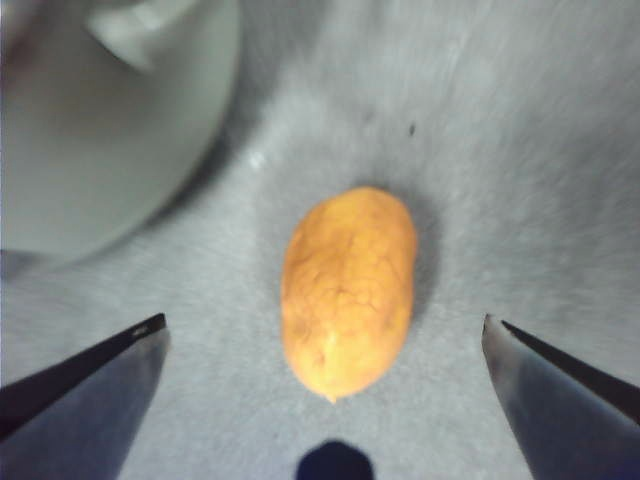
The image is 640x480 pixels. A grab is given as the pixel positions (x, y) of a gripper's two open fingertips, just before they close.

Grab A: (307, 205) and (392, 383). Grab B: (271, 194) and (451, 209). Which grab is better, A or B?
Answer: A

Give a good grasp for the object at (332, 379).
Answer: [[265, 284], [435, 298]]

